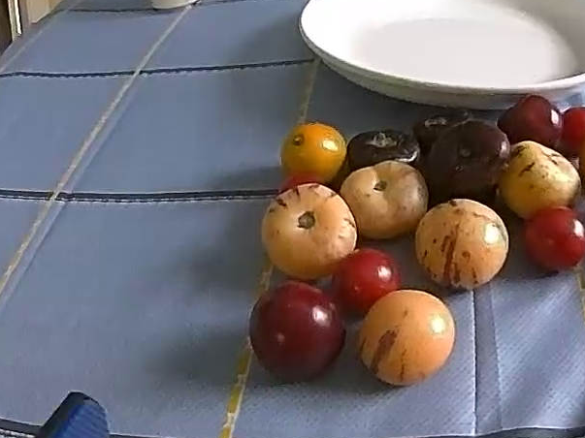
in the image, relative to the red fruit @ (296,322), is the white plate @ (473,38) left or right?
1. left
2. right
2
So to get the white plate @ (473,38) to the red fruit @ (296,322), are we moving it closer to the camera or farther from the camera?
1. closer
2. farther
1
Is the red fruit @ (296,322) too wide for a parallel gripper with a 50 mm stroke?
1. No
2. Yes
1
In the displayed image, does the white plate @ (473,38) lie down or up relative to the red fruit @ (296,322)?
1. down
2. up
2
